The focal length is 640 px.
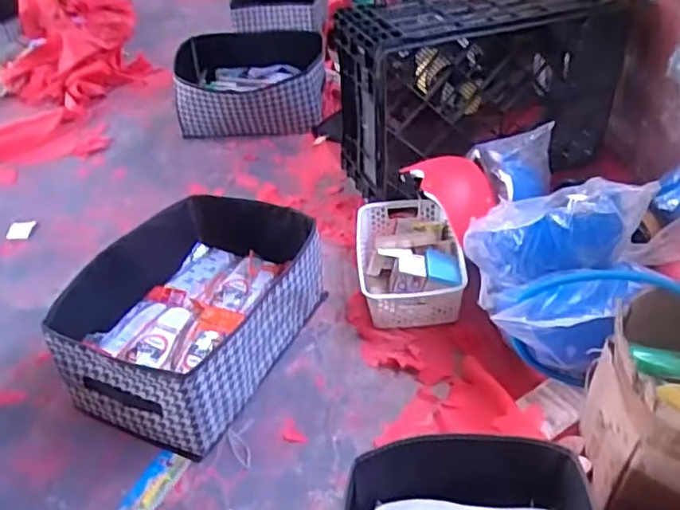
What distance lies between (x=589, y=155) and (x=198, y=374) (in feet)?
3.756

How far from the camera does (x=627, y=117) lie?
1505mm

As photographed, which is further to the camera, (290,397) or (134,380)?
(290,397)

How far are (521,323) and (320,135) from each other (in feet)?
3.349

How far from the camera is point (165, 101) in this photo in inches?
82.09

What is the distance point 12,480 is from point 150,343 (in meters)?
0.301

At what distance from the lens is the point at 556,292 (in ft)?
3.158

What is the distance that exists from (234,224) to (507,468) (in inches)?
28.35

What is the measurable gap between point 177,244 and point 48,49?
4.047 feet

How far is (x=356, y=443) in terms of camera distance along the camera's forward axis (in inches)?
40.11

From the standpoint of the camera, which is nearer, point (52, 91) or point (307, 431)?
point (307, 431)

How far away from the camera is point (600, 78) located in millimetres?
1509

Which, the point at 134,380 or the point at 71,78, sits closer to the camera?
the point at 134,380

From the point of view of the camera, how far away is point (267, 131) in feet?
6.038

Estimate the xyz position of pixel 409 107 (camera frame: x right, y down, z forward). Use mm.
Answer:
(142, -300, 1301)

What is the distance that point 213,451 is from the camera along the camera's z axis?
101.2 cm

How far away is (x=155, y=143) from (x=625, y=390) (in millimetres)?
1462

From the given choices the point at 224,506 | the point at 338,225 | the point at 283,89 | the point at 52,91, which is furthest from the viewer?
the point at 52,91

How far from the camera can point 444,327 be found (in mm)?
1205

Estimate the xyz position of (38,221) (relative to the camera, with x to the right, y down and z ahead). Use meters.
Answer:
(-0.755, -0.085, 1.597)

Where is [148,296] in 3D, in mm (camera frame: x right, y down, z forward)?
(-363, 79, 1210)

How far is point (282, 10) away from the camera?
2.207 meters

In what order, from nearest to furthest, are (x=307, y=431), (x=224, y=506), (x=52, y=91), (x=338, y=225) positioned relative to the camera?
(x=224, y=506)
(x=307, y=431)
(x=338, y=225)
(x=52, y=91)
